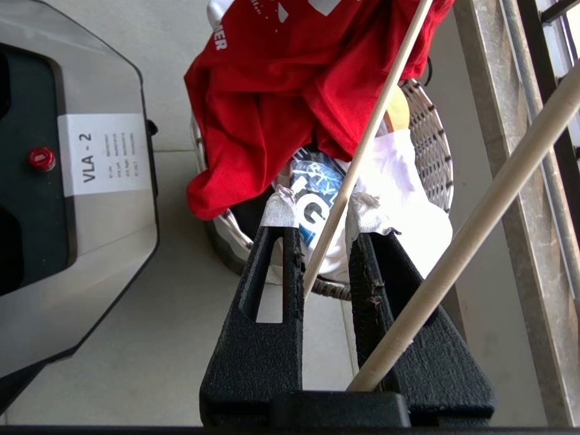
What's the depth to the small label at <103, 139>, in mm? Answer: 489
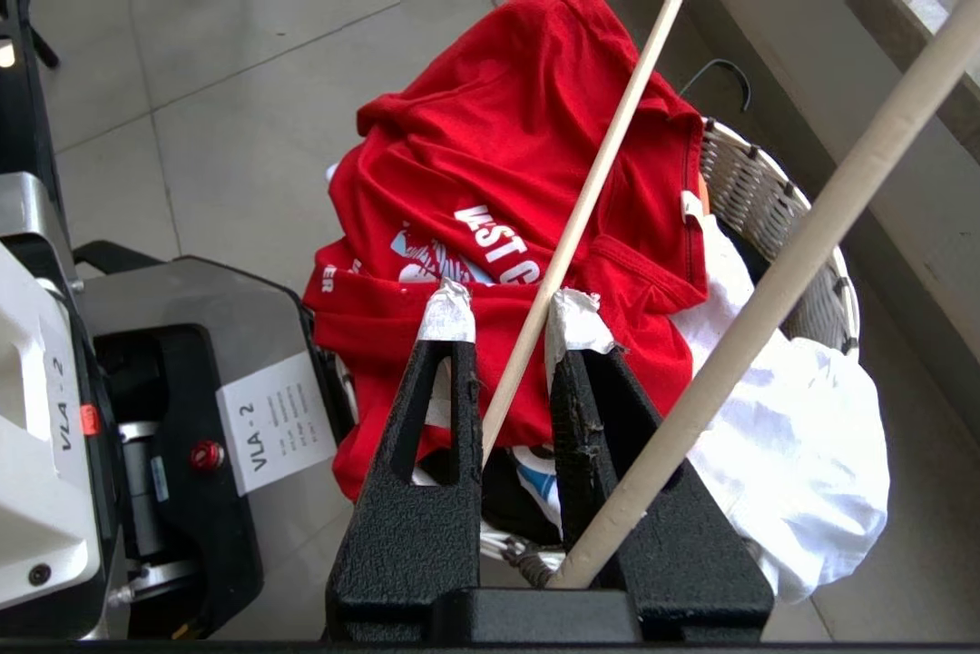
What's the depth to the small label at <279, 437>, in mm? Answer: 525
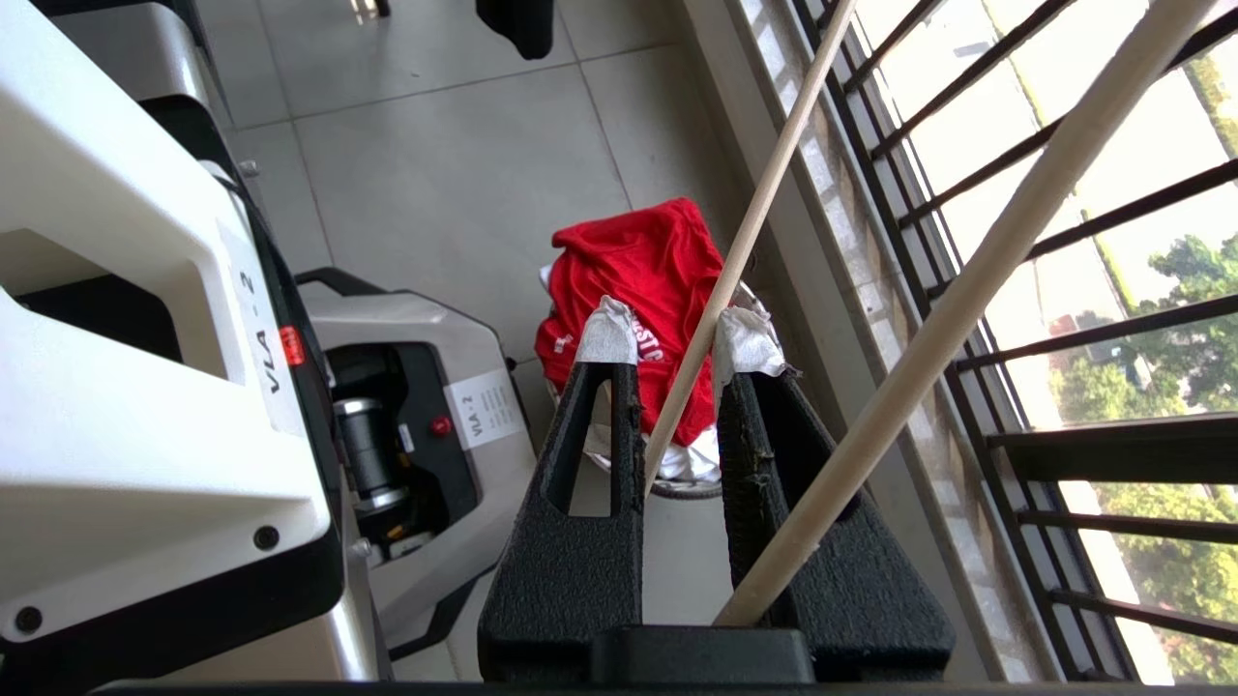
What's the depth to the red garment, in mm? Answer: 938
